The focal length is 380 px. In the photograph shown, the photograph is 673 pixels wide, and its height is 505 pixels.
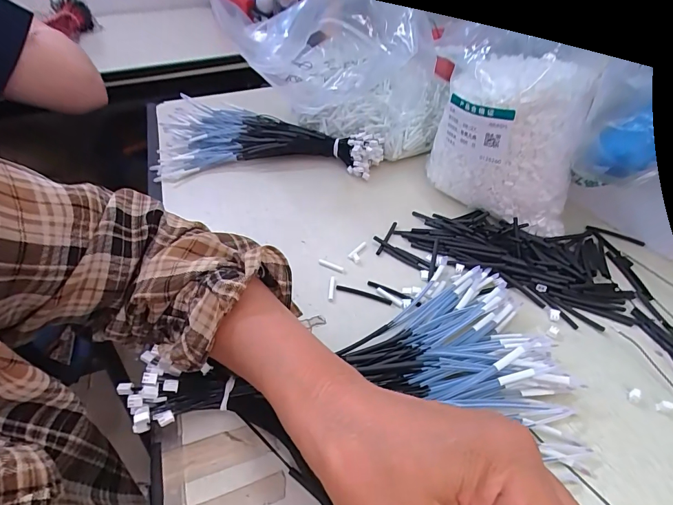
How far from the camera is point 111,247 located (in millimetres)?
238

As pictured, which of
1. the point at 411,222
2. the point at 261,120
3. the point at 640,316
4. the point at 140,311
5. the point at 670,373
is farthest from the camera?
the point at 261,120

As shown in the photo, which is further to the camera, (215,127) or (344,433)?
(215,127)

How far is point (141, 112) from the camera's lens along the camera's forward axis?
0.983m

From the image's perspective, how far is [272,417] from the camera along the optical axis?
0.239m

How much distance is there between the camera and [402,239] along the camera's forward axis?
380 mm

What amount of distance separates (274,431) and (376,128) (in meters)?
0.367

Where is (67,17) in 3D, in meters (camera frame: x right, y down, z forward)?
(-0.748, -0.653, 1.063)

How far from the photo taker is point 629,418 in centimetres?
25.0

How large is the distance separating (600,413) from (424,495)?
7.52 inches

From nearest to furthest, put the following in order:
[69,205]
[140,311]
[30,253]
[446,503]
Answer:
[446,503]
[30,253]
[69,205]
[140,311]

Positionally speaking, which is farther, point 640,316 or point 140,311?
point 640,316

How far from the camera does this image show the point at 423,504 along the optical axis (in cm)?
12.8

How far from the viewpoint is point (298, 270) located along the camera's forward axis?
1.152ft

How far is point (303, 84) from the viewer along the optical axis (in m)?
0.489

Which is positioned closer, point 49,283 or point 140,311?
point 49,283

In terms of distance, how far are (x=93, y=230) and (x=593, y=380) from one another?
1.125ft

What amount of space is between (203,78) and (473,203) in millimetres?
694

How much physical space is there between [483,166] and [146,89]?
86.2 centimetres

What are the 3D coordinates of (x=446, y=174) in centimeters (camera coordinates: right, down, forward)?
(11.6, -8.3, 40.5)

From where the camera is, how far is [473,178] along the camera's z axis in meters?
0.373

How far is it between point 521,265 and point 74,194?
33.2 cm

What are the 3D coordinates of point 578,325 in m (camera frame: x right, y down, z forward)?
(0.192, 0.058, 0.303)
